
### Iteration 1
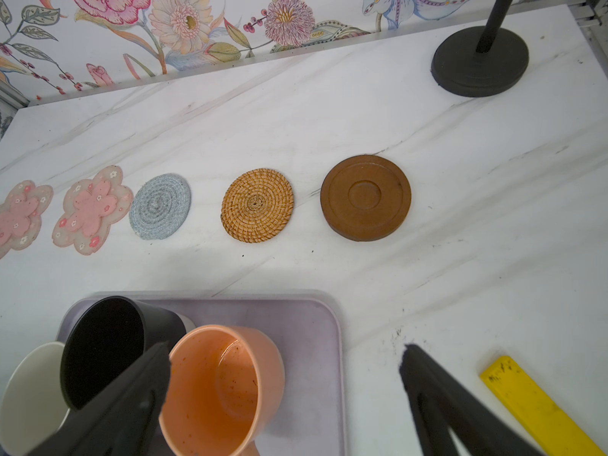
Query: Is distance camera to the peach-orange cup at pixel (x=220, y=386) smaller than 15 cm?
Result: No

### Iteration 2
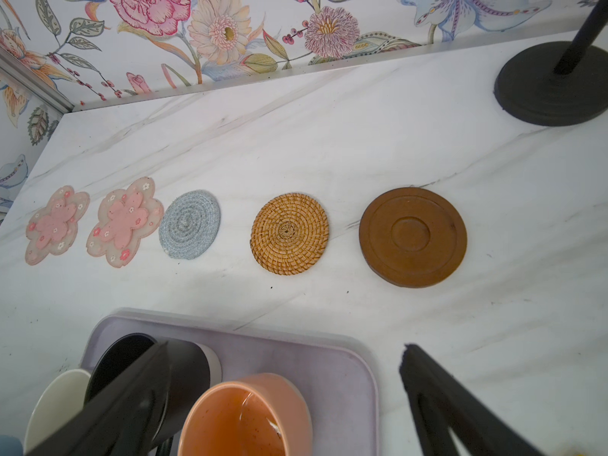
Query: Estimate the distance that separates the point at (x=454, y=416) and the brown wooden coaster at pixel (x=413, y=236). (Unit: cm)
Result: 23.9 cm

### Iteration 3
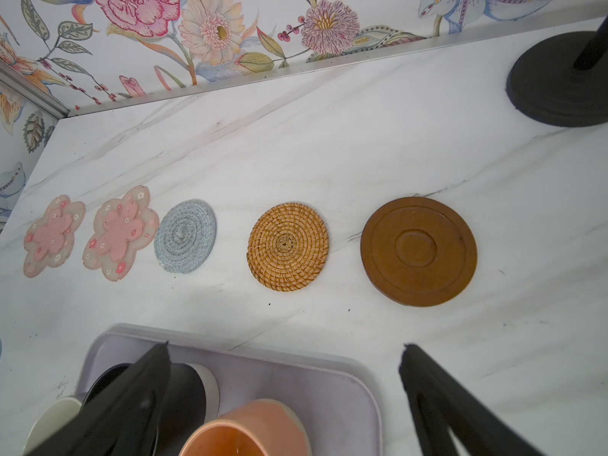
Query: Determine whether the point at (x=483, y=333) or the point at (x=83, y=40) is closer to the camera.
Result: The point at (x=483, y=333)
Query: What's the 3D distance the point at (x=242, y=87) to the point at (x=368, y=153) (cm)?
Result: 26.7 cm
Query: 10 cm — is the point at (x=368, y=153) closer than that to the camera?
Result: No

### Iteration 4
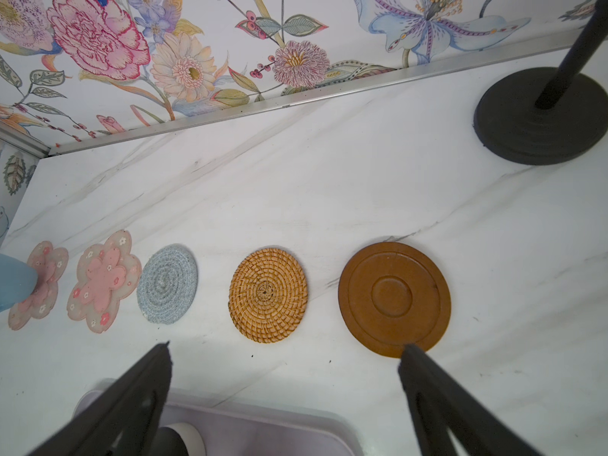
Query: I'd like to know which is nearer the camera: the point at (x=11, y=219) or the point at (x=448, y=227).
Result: The point at (x=448, y=227)
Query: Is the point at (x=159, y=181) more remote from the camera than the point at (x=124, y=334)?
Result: Yes
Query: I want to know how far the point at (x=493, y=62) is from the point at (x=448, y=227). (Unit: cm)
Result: 22.9 cm
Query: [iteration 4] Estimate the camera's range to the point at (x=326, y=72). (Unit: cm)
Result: 40.5 cm
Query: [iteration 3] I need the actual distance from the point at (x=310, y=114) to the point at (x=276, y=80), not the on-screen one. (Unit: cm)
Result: 10.4 cm
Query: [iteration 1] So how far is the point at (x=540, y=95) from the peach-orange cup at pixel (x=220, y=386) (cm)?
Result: 50.6 cm
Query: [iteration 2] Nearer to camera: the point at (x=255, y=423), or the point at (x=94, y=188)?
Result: The point at (x=255, y=423)
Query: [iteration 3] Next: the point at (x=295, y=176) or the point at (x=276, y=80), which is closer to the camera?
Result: The point at (x=295, y=176)
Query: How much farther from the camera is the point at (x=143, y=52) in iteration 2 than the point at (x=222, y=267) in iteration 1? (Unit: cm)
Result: 14.9 cm
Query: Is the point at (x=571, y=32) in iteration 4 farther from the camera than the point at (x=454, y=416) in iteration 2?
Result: Yes
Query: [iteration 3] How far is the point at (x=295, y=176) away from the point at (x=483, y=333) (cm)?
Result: 25.8 cm
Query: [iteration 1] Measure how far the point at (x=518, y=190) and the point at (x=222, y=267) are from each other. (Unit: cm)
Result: 36.2 cm
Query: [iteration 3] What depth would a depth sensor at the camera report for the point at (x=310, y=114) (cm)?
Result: 38.4 cm
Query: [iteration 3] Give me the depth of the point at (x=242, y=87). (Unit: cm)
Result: 44.7 cm
